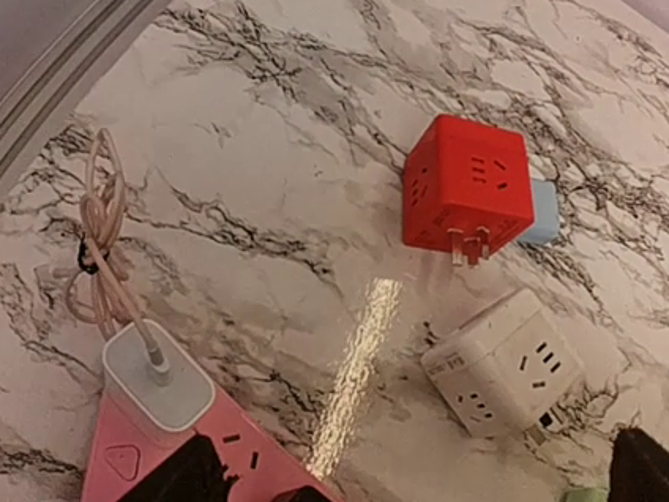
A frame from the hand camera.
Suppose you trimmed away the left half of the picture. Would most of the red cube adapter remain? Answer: yes
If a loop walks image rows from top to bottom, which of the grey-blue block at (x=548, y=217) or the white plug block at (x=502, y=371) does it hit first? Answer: the grey-blue block
